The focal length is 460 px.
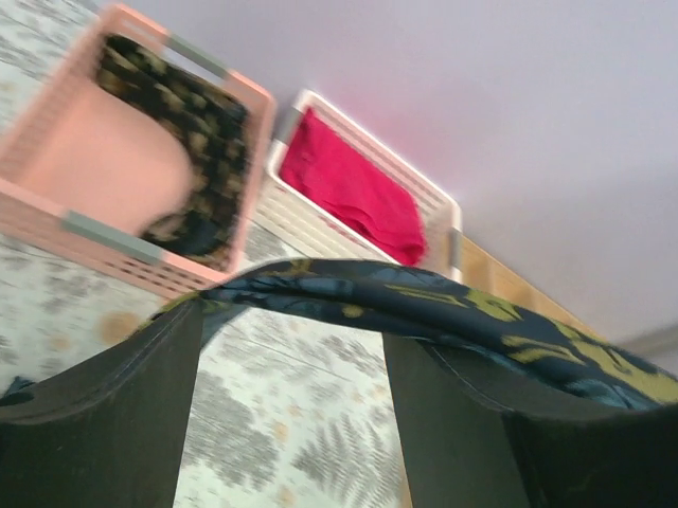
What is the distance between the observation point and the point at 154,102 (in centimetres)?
52.0

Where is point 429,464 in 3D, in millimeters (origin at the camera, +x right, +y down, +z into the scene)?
(20, 47, 102)

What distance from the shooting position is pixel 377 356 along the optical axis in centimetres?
57.4

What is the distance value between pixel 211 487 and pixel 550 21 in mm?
602

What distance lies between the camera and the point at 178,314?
127 mm

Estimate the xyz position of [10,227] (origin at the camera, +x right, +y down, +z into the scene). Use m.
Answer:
(-0.277, -0.023, 0.360)

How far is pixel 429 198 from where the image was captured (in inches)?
28.31

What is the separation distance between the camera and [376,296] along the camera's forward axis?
114 millimetres

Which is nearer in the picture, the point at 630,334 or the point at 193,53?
the point at 193,53

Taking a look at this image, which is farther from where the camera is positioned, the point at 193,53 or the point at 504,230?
the point at 504,230

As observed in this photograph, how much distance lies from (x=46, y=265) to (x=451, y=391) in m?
0.404

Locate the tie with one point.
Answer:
(400, 302)

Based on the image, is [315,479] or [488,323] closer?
[488,323]

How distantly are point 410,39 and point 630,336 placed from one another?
2.235 feet

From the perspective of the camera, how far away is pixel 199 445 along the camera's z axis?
388 mm

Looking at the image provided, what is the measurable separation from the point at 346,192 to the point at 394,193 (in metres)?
0.104

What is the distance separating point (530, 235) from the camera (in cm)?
75.8

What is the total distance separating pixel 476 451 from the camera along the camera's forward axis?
0.076m
